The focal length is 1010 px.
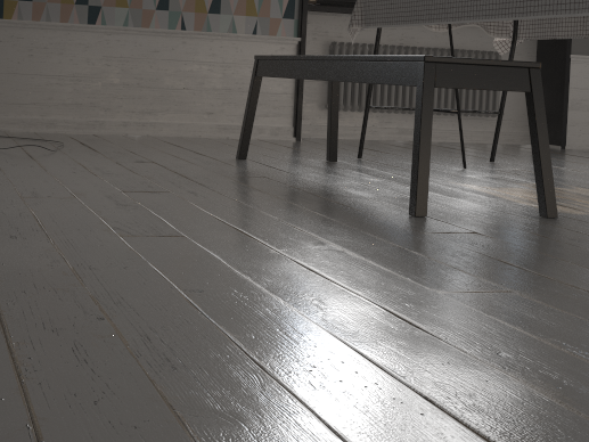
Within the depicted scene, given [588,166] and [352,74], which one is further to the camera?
[588,166]

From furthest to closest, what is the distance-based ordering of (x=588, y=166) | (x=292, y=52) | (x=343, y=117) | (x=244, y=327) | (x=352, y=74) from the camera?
1. (x=343, y=117)
2. (x=292, y=52)
3. (x=588, y=166)
4. (x=352, y=74)
5. (x=244, y=327)

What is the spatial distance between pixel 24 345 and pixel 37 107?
163 inches

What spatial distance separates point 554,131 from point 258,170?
10.3ft

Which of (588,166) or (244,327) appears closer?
(244,327)

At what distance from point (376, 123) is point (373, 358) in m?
5.00

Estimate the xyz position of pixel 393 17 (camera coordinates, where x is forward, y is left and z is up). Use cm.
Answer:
(433, -43, 88)

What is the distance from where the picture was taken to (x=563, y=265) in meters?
2.26

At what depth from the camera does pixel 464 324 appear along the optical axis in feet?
5.45

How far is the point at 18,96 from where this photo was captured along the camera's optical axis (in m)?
5.26

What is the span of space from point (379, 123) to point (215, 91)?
1.21 m

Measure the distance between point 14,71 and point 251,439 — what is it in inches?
177

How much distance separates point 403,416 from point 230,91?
15.1 ft

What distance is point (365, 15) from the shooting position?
15.2ft

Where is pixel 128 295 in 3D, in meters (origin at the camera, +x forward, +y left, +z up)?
(1.70, 0.28, -0.12)

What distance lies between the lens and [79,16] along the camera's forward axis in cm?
531

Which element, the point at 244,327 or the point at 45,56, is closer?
the point at 244,327

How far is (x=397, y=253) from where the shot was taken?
2.27 m

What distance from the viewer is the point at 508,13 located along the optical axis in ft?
11.5

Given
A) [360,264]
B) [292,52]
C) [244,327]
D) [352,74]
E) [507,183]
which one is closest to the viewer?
[244,327]

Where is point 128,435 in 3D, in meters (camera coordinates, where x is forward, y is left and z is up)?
(1.07, 0.17, -0.22)

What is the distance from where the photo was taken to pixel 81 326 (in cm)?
147

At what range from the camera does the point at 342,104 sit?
20.1ft
